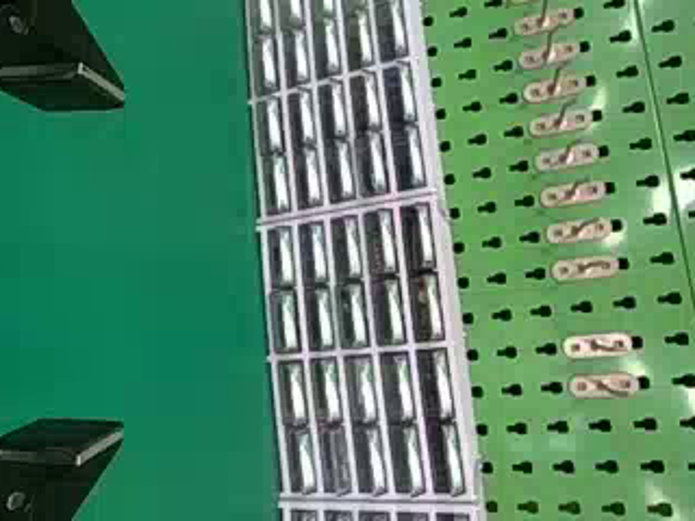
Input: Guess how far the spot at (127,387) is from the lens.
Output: 349 mm
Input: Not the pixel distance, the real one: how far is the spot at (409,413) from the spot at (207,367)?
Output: 220 mm
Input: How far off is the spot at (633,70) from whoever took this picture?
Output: 619 mm
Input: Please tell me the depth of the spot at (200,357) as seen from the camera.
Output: 444 mm
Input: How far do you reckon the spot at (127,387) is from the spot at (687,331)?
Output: 619 mm
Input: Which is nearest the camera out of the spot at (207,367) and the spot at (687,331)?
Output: The spot at (207,367)
